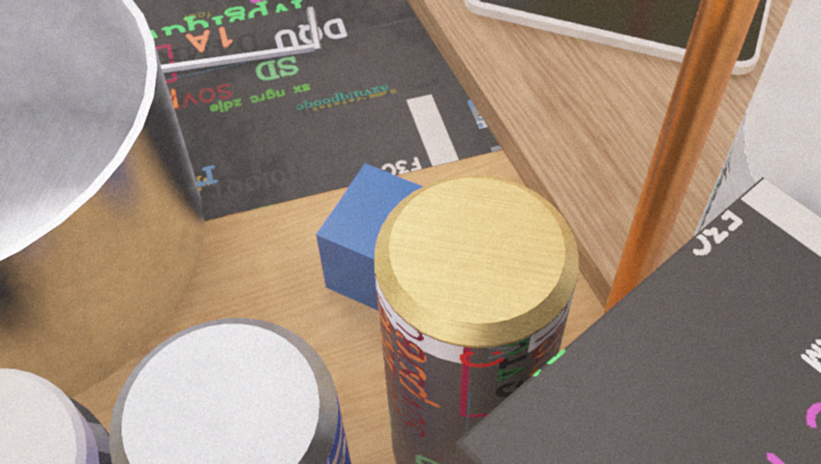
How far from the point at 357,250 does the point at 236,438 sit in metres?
0.148

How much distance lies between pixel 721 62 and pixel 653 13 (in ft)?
0.702

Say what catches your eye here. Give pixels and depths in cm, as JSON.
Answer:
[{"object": "can", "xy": [467, 305], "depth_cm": 22.0}]

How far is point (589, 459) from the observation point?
0.157m

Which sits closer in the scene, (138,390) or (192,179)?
(138,390)

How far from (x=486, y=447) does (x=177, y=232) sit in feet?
0.747

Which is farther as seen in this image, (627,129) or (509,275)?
(627,129)

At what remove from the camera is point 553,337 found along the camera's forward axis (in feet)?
0.764

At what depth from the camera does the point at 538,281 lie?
22.3cm

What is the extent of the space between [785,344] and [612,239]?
0.663 feet

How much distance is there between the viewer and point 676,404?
0.163m

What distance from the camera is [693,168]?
10.78 inches

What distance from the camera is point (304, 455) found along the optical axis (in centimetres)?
19.9

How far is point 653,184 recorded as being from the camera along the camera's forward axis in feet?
0.926

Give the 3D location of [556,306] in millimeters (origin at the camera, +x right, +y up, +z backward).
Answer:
(36, -19, -222)

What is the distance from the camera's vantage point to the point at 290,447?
0.200 metres

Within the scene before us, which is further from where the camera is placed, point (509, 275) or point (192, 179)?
point (192, 179)

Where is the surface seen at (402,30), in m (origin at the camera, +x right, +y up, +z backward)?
(-0.004, 0.106, -0.470)
